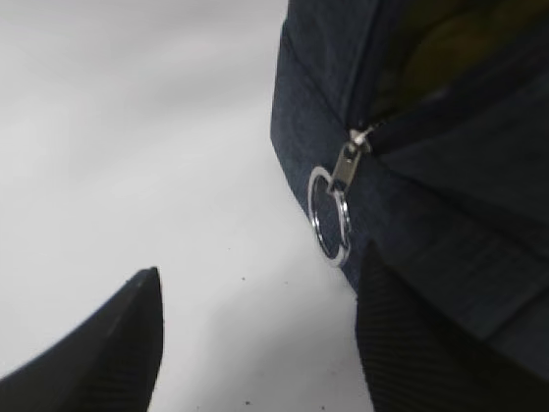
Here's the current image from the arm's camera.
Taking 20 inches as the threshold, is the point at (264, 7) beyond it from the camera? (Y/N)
N
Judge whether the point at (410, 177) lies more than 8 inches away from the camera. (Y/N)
N
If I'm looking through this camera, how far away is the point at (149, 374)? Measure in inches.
4.2
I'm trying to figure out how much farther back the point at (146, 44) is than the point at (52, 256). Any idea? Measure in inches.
2.5
